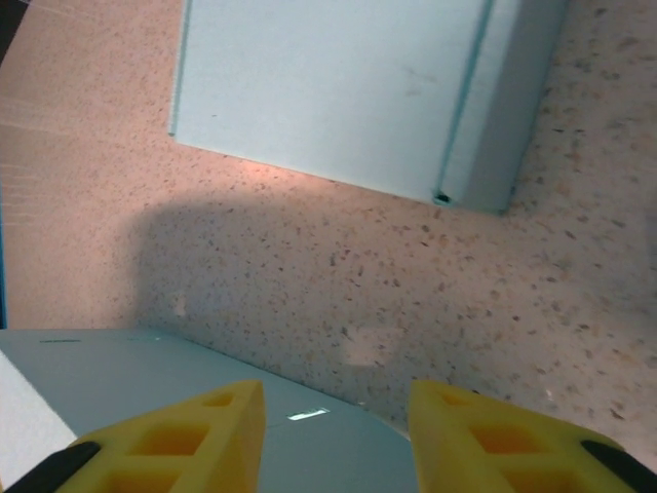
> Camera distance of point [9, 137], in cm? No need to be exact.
61 cm.
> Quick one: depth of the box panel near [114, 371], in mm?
182 mm.
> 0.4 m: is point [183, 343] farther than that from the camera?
No.
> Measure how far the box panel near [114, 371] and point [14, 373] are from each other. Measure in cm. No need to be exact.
4 cm.
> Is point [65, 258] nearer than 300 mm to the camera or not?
No.
